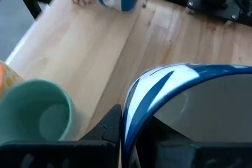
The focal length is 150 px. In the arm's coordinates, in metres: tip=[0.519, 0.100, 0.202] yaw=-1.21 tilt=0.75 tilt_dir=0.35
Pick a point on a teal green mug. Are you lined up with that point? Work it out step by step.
Teal green mug: pixel (35, 117)
Where the gripper would land if it went straight down: (128, 111)
Error right in the picture ≈ -0.138 m
Error up in the picture ≈ 0.022 m, after correcting for the viewing angle (in raw pixels, the point is below the landing spot)
Picture right, in the arm's axes = (cos(yaw), sin(yaw)) = (cos(-1.21), sin(-1.21)) = (0.353, -0.936)
Picture up, in the arm's axes = (-sin(yaw), cos(yaw)) = (0.936, 0.353)
Move = error right * picture right + error up * picture up = -0.138 * (0.353, -0.936) + 0.022 * (0.936, 0.353) = (-0.028, 0.137) m
New position = tip + move = (0.519, 0.100) + (-0.028, 0.137) = (0.491, 0.237) m
Distance to move = sqrt((-0.028)^2 + 0.137^2) = 0.140 m
Lined up (within 0.02 m)? 0.140 >= 0.02, so no
